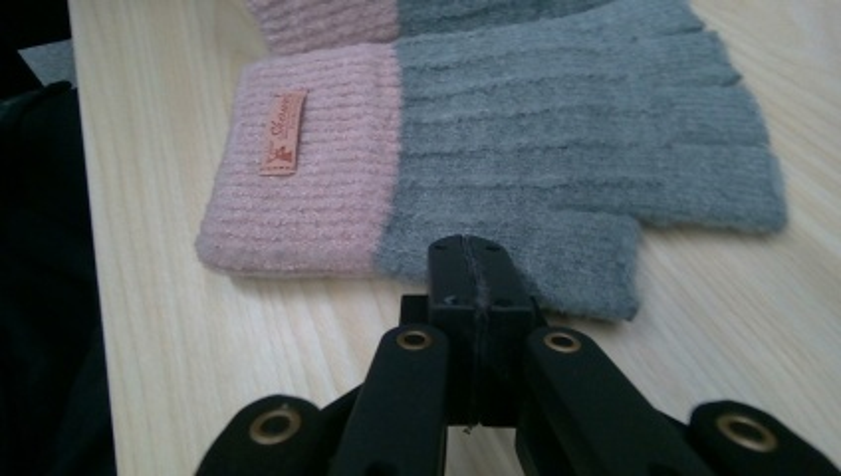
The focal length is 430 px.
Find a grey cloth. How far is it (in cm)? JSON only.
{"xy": [582, 119], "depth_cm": 11.2}
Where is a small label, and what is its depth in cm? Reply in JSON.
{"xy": [288, 106], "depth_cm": 13.9}
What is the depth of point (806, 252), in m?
0.109
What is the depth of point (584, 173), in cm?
10.4
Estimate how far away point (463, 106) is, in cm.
12.1
